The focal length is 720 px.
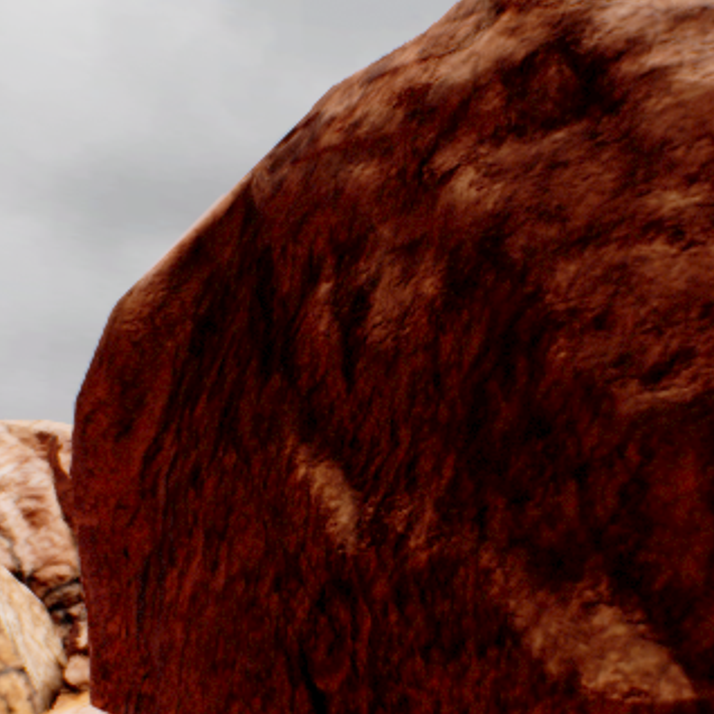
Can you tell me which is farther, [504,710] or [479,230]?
[479,230]

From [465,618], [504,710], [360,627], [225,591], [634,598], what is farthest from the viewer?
[225,591]

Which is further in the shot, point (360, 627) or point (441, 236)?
point (441, 236)

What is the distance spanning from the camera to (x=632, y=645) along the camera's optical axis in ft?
11.1

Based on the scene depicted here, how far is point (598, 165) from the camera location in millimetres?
4527

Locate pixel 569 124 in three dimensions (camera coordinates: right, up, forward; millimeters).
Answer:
(1405, 1499, 4848)

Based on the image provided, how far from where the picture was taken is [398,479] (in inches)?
187

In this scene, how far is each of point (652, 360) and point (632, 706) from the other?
5.79ft

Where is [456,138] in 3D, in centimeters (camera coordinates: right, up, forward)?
(74, 154, 536)

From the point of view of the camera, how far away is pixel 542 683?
3539 mm

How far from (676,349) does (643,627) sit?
1443 mm

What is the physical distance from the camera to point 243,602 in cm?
553

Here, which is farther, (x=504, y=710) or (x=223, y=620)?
(x=223, y=620)

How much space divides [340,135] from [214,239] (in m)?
1.78

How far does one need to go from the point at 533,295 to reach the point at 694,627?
2.12 meters

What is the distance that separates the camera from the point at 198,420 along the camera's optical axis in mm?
6551

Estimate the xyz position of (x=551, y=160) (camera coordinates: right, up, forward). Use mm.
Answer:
(1278, 1256, 4794)

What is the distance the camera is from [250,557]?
5570 mm

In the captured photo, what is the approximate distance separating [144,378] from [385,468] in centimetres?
327

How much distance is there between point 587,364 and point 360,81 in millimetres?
3566

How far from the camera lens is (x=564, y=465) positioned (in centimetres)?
393

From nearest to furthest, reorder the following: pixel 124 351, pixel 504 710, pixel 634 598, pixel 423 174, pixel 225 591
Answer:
1. pixel 634 598
2. pixel 504 710
3. pixel 423 174
4. pixel 225 591
5. pixel 124 351

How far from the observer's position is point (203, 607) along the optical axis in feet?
20.2
